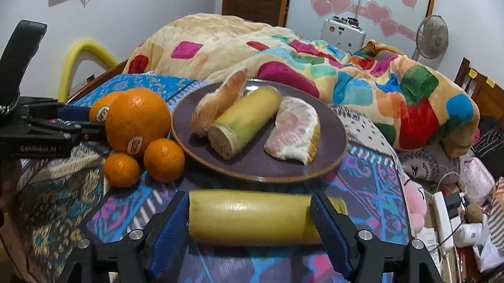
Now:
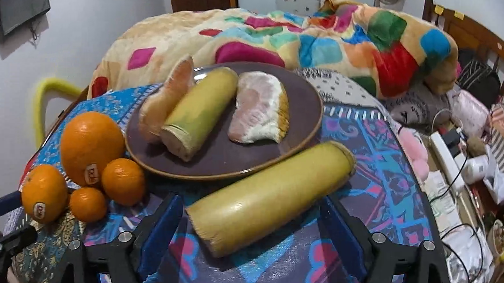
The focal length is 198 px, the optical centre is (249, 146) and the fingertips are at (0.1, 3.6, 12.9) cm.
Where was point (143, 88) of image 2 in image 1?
[188, 81]
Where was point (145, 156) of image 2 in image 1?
[188, 144]
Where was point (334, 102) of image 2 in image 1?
[357, 143]
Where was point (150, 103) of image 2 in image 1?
[207, 100]
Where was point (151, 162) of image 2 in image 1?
[194, 151]
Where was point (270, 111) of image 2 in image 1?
[305, 137]
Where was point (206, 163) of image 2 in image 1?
[242, 165]
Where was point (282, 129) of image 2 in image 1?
[311, 155]
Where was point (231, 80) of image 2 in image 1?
[276, 100]
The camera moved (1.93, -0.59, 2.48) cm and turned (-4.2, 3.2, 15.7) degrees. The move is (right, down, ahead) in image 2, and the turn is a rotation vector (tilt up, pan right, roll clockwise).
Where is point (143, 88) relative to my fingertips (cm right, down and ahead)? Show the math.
Same point in image 1: (188, 81)
Lens distortion: too large to triangulate
Depth by eye: about 28.0 cm
Right of the camera: about -17.2 cm
Down from the camera: about -9.5 cm
From the fingertips = (right, down, depth) - fingertips = (-17.2, -9.5, 28.0) - (0.1, 3.6, 12.9) = (-17.3, -13.1, 15.1) cm
Would closing now pinch that exact spot? no
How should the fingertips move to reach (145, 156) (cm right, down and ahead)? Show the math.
Same point in image 1: (188, 144)
Lens distortion: too large to triangulate
Depth by eye: about 14.2 cm
Right of the camera: about -8.3 cm
Down from the camera: about 0.8 cm
From the fingertips = (right, down, depth) - fingertips = (-8.3, 0.8, 14.2) - (0.1, 3.6, 12.9) = (-8.4, -2.8, 1.3) cm
Would closing now pinch that exact spot? no
